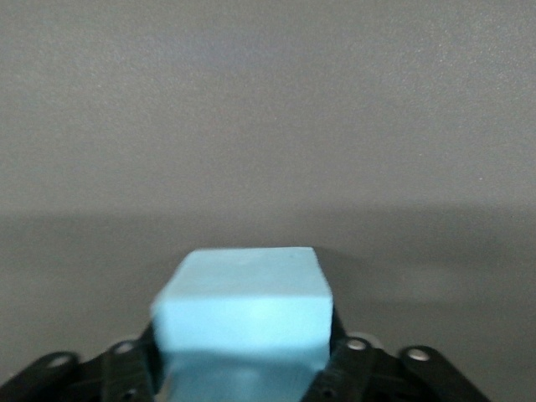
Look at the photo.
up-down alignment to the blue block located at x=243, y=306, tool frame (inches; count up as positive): 1.2
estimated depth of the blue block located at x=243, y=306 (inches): 4.4
